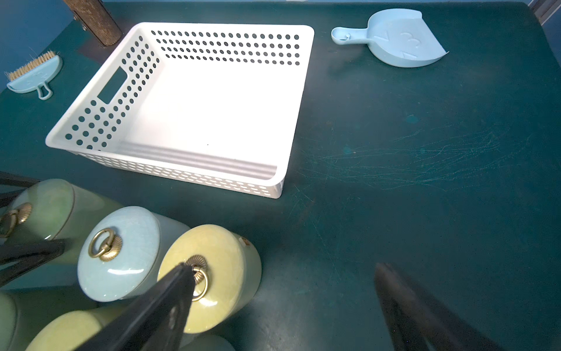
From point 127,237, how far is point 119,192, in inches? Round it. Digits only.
7
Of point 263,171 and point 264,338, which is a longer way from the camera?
point 263,171
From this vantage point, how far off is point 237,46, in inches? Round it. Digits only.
14
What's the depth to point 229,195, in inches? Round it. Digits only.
12
